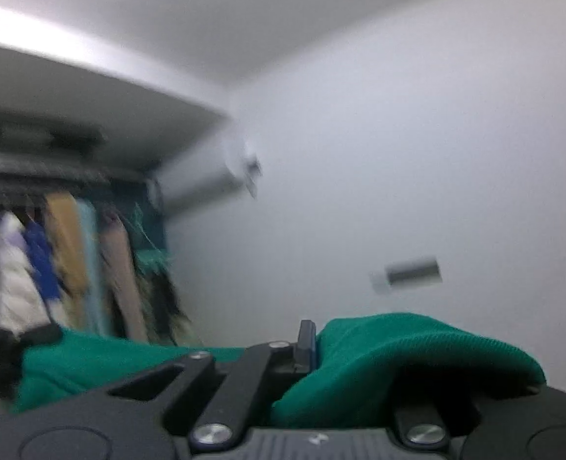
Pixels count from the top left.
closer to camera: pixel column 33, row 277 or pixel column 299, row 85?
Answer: pixel column 33, row 277
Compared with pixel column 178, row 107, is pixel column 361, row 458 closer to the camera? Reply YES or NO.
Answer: YES
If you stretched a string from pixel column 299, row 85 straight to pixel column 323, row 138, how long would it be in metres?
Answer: 0.41
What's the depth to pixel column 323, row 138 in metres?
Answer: 2.03
